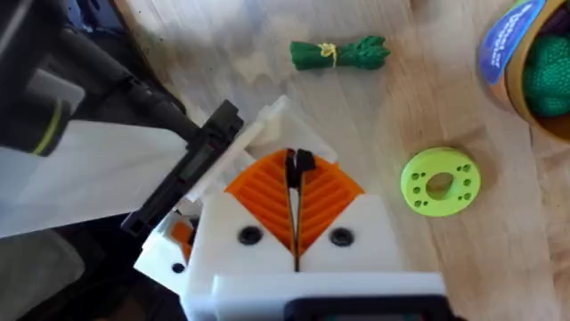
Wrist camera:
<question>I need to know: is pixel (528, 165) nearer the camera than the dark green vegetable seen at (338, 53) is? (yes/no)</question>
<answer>No</answer>
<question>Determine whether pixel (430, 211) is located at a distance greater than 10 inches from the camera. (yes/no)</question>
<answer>Yes</answer>
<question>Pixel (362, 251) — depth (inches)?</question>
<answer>Maybe 5.1 inches.</answer>
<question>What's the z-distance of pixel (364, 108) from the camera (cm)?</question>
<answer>Estimated at 38.1 centimetres.</answer>
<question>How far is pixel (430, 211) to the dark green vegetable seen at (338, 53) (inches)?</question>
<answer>Around 8.9 inches, point to point.</answer>
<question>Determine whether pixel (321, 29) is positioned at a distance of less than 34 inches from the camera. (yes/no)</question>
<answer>Yes</answer>
